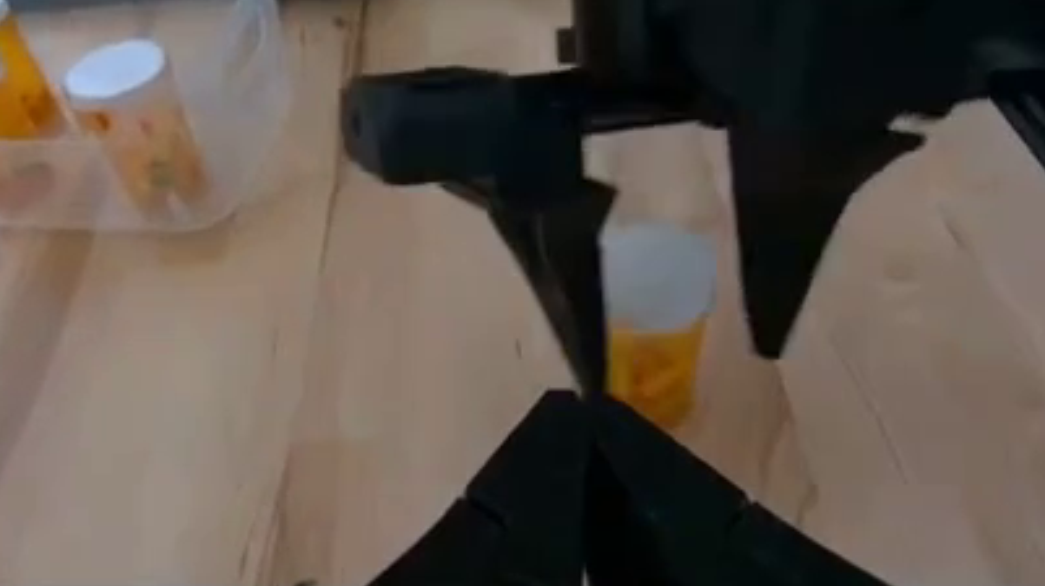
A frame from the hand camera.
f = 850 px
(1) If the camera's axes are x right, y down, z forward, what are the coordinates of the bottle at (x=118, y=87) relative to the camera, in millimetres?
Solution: (-176, -93, 373)
